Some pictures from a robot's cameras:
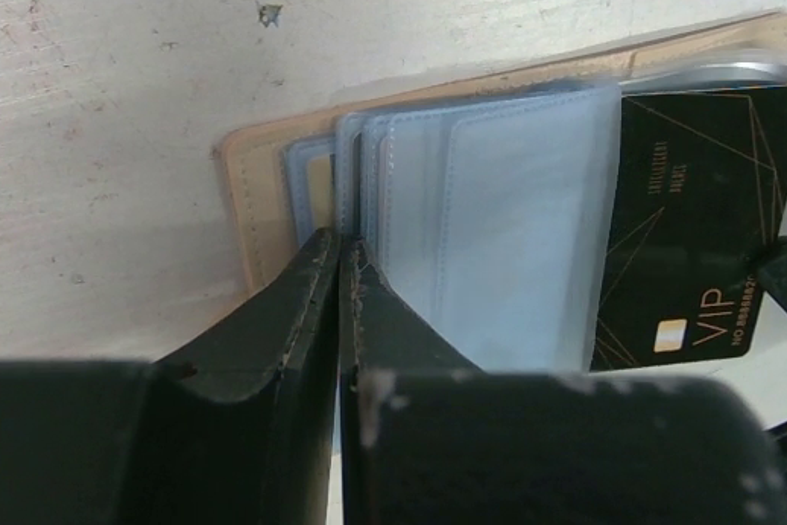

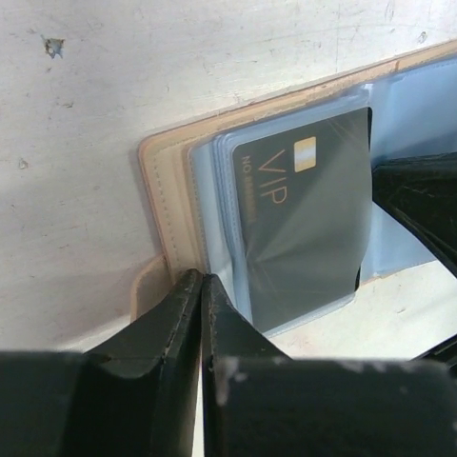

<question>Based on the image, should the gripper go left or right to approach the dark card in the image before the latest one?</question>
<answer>Right.</answer>
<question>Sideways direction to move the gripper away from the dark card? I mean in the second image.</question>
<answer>Left.</answer>
